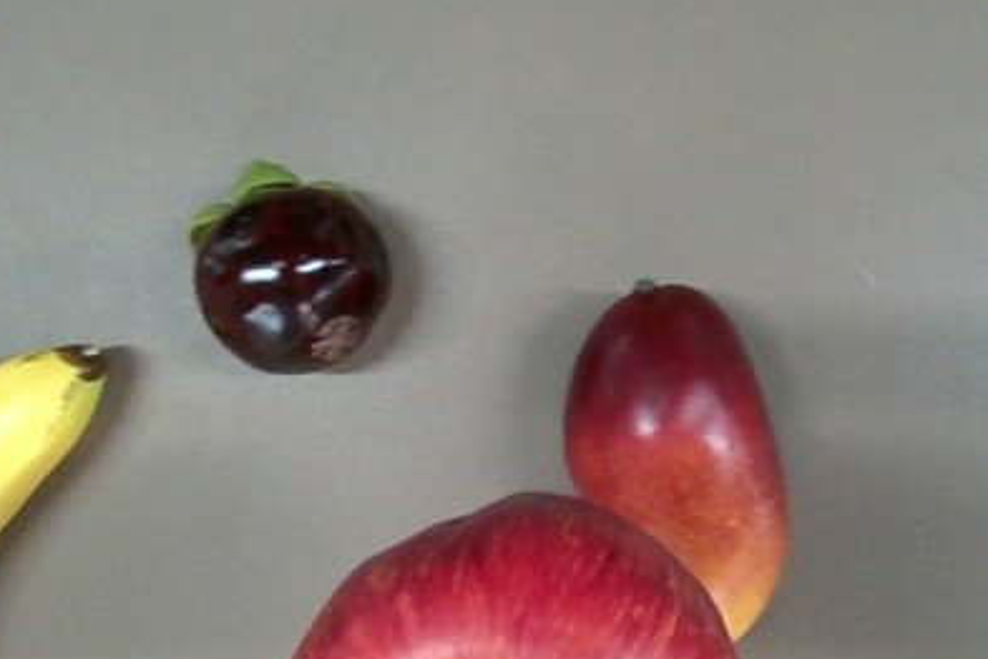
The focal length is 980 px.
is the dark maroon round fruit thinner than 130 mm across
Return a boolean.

True

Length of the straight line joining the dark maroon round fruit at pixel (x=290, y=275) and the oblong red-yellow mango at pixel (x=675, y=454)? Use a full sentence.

The 3D distance between the dark maroon round fruit and the oblong red-yellow mango comes to 127 mm.

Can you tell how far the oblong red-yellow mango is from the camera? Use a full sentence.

In this image, the depth of the oblong red-yellow mango is roughly 292 mm.

